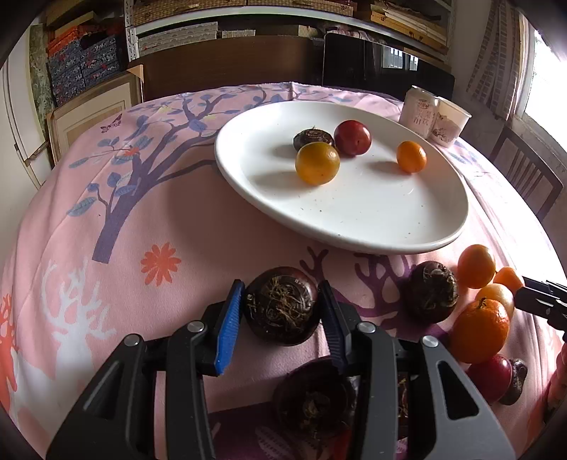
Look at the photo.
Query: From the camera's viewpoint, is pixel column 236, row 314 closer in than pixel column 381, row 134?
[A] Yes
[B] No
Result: A
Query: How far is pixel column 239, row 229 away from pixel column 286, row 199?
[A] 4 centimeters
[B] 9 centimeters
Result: A
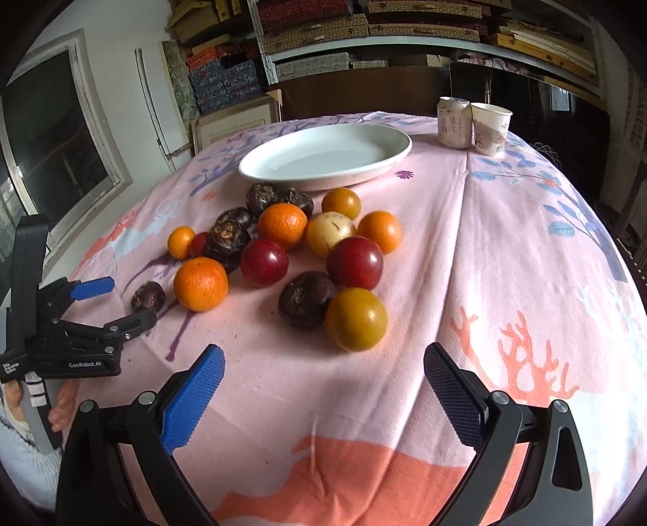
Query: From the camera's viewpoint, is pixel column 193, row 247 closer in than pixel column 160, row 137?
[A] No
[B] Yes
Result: B
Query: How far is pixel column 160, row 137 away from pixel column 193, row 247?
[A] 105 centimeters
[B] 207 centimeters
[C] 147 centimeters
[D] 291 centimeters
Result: C
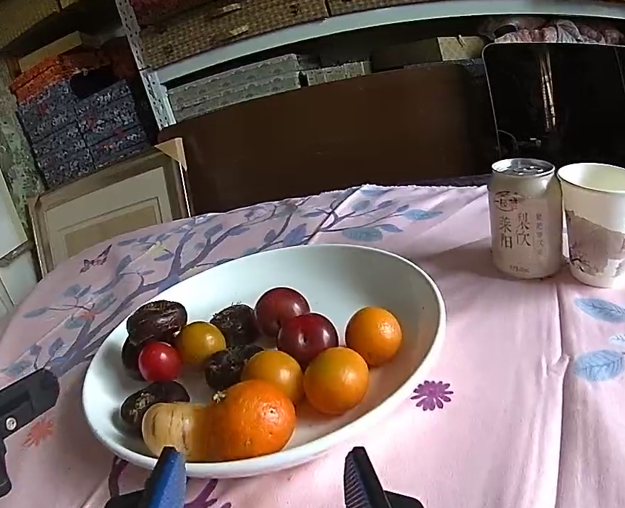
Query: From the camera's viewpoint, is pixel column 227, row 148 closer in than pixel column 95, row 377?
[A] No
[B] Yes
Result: A
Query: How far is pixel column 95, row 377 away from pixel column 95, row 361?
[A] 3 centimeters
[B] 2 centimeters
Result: B
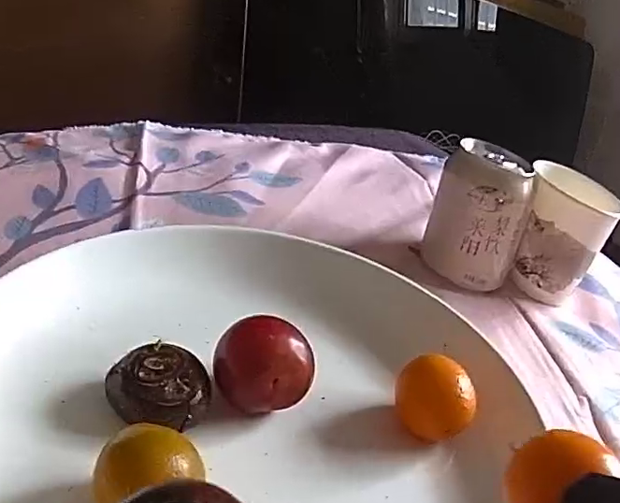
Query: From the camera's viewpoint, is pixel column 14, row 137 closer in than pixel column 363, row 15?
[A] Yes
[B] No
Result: A
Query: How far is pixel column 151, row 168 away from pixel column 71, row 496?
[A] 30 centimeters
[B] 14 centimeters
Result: A
